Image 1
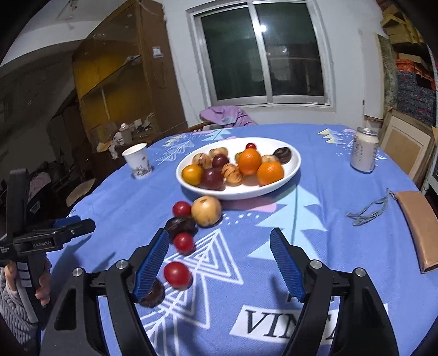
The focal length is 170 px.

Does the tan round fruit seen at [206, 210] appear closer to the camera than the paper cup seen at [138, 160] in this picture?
yes

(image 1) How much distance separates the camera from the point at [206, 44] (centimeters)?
118.6 centimetres

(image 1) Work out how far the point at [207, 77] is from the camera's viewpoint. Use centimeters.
136.5 centimetres

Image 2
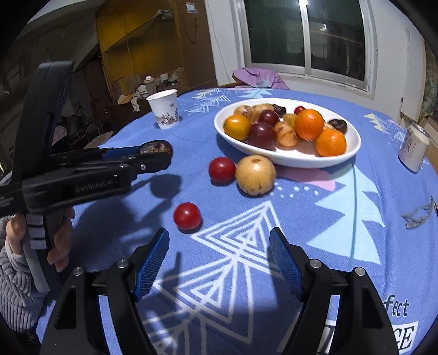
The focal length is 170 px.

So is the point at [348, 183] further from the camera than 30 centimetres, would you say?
no

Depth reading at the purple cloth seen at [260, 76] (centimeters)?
93.9 centimetres

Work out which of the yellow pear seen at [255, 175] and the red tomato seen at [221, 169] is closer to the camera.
the yellow pear

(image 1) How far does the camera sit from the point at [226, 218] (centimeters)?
25.2 centimetres

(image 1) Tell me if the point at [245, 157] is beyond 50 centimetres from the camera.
no

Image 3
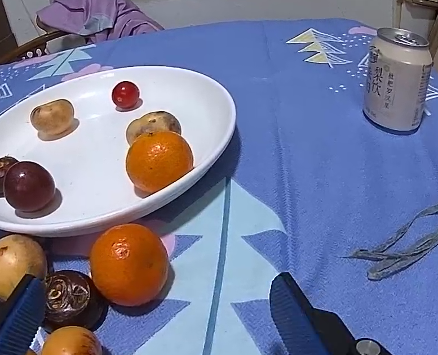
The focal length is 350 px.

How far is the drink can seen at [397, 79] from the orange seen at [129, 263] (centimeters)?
27.2 centimetres

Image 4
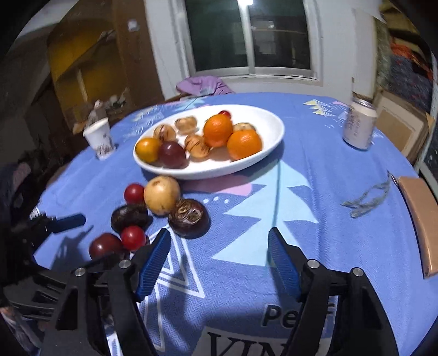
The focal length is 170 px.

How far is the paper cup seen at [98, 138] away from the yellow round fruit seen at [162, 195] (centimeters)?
28.4 centimetres

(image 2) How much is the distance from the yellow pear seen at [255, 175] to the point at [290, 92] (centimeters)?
48.9 centimetres

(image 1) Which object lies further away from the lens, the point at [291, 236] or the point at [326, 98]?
the point at [326, 98]

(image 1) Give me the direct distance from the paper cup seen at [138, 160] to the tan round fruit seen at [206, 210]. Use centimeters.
28.2 centimetres

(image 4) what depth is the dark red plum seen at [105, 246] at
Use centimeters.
12.7 centimetres

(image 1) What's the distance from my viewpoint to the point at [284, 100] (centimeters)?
127.7 centimetres

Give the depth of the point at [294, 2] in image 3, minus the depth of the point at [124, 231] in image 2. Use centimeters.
108.8 centimetres

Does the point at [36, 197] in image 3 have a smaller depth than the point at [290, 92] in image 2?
yes

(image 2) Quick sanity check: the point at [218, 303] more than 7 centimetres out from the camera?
yes

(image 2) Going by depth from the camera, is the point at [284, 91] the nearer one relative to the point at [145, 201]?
no

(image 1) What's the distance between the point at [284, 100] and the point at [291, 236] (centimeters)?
144.1 centimetres

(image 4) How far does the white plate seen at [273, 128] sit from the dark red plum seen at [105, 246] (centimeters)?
28.9 centimetres

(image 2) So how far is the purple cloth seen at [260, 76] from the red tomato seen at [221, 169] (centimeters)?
107.3 centimetres

